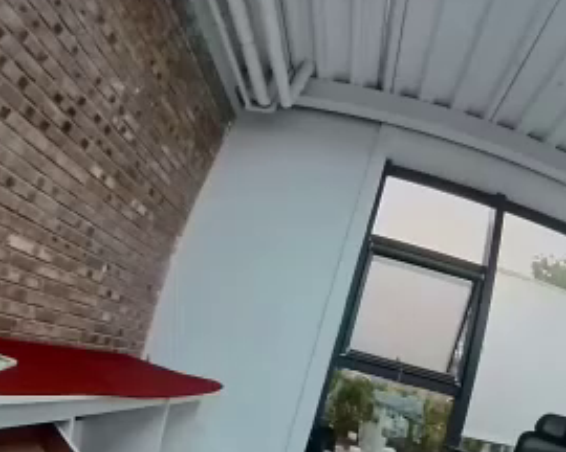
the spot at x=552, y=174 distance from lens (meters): 1.89
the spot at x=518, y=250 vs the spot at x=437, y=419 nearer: spot at x=437, y=419
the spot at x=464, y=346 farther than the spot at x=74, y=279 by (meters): 0.43
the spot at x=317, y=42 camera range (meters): 2.12
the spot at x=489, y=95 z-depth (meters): 1.91
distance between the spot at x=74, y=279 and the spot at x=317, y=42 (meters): 1.97
